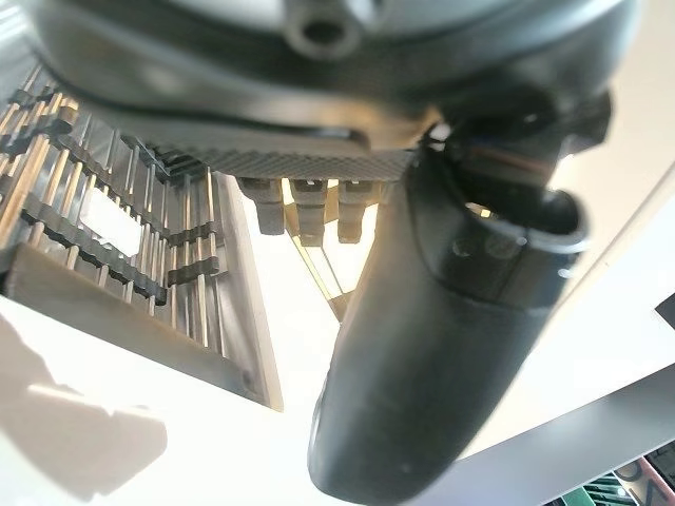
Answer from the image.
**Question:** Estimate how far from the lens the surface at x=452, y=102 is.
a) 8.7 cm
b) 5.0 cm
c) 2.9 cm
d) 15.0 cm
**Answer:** b

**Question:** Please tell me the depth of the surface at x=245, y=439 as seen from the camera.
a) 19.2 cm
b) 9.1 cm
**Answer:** a

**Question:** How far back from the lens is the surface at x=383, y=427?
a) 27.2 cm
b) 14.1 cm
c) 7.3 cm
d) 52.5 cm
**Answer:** c

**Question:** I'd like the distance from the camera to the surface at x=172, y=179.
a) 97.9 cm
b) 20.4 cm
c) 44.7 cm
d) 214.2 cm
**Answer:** c

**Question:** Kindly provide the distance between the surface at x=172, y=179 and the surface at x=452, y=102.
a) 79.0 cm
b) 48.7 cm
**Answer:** b

